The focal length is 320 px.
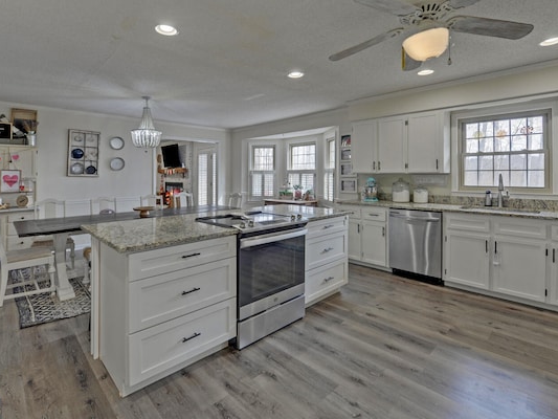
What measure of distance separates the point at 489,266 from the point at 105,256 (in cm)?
361

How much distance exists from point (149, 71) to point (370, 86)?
2.61 metres

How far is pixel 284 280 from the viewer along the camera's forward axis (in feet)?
8.70

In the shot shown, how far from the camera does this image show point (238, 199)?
5371 millimetres

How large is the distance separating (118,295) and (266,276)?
1.06 m

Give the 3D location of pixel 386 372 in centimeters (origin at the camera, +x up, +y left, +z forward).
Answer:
(-106, -70, 208)

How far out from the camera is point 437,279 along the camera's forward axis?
380 centimetres

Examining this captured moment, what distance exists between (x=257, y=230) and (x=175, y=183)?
24.3 feet

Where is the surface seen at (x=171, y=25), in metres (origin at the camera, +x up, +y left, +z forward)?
(1.37, 0.81, 2.36)

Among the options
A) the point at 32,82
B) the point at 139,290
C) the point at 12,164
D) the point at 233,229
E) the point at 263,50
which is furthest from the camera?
the point at 12,164

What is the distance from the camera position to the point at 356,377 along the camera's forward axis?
2.03m

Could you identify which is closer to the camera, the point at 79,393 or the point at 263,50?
the point at 79,393

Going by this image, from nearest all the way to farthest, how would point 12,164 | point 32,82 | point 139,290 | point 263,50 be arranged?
point 139,290
point 263,50
point 32,82
point 12,164

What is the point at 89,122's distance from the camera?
17.5 feet

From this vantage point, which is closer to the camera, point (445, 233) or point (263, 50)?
point (263, 50)

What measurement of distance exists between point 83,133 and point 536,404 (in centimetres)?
633

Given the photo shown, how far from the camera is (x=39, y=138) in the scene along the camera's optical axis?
193 inches

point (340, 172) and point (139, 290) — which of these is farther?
point (340, 172)

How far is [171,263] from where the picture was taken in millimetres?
1911

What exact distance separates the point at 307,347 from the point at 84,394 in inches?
57.4

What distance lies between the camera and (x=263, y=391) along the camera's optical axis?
6.20 feet

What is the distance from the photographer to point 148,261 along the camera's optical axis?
1.81m

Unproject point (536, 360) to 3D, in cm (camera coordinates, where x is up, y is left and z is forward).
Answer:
(-105, -178, 221)
